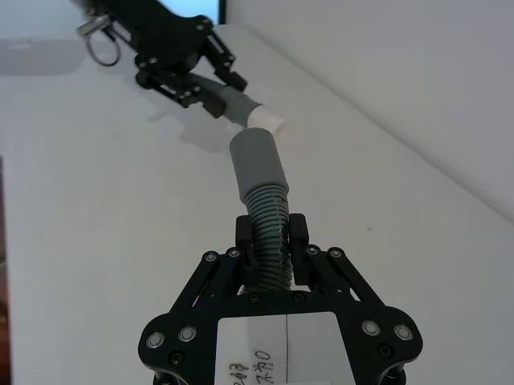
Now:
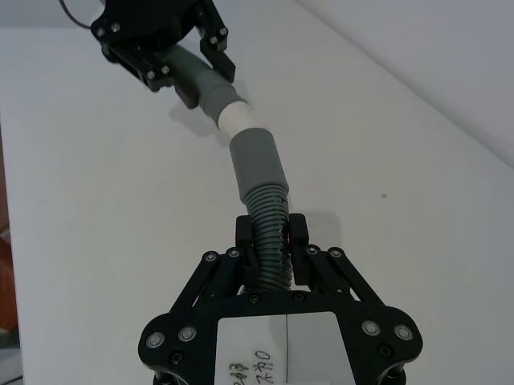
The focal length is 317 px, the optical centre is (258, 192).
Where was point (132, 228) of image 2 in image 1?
[114, 278]
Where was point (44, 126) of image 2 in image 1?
[24, 180]
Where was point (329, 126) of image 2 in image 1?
[300, 172]
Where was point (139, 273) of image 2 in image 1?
[120, 322]
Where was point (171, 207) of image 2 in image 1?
[152, 254]
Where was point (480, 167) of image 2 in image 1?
[436, 204]
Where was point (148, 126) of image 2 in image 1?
[129, 177]
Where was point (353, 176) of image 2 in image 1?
[325, 217]
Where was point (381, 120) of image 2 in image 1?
[346, 165]
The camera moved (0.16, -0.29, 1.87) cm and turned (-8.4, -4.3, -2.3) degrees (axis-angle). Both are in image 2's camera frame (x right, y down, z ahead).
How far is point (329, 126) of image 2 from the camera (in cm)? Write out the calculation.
In image 1: (300, 172)
Lens distortion: small
Without the rotation = (300, 172) rotated by (8.4, 4.3, 2.3) degrees = (327, 126)
Shift in x = 327 − 329 = -2 px, too small to triangulate
Estimated depth ≈ 35.1 cm
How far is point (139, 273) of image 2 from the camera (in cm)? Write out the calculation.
In image 1: (120, 322)
Lens distortion: small
Without the rotation = (120, 322) rotated by (8.4, 4.3, 2.3) degrees = (149, 263)
Shift in x = 149 − 139 = 10 px
Pixels from centre = 149 − 258 = -109 px
Depth = (focal length × move right − pixels from centre × move ahead) / shift = (317 × 0.16 − (-109) × 1.87) / 10 = (50.72 − (-203.83)) / 10 = 254.55 / 10 = 25.5 cm
